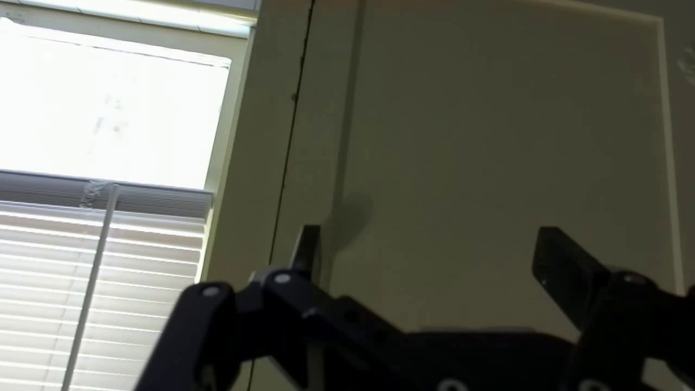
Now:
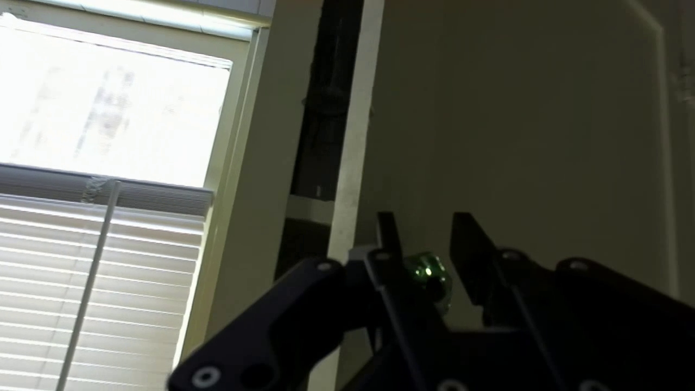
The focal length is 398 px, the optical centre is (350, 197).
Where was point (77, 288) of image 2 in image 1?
[78, 294]
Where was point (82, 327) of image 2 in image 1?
[83, 334]
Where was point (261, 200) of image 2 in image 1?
[251, 201]
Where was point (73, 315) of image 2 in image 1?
[75, 322]
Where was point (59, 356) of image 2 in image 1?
[62, 362]
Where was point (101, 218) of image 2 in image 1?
[100, 223]
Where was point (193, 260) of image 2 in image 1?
[195, 264]
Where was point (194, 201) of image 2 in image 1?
[194, 203]
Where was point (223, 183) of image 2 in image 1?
[221, 184]
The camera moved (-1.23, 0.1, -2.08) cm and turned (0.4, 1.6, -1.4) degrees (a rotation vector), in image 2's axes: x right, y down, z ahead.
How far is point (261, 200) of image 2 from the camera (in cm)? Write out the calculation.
Same point in image 1: (251, 201)
Lens distortion: small
Without the rotation = (251, 201) rotated by (-0.4, -1.6, 1.4) degrees = (239, 201)
Disparity in x = 239 - 261 = -22 px
Pixels from centre = 239 - 350 = -111 px
Depth = (focal length × move right - pixels from centre × move ahead) / disparity = (398 × (-1.23) - (-111) × (-2.08)) / (-22) = (-489.54 - 230.88) / (-22) = -720.42 / (-22) = 32.7 cm
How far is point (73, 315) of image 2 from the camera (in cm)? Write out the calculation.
Same point in image 1: (75, 322)
Lens distortion: small
Without the rotation = (75, 322) rotated by (-0.4, -1.6, 1.4) degrees = (55, 321)
Disparity in x = 55 - 73 = -18 px
Pixels from centre = 55 - 350 = -295 px
Depth = (focal length × move right - pixels from centre × move ahead) / disparity = (398 × (-1.23) - (-295) × (-2.08)) / (-18) = (-489.54 - 613.6) / (-18) = -1103.14 / (-18) = 61.3 cm
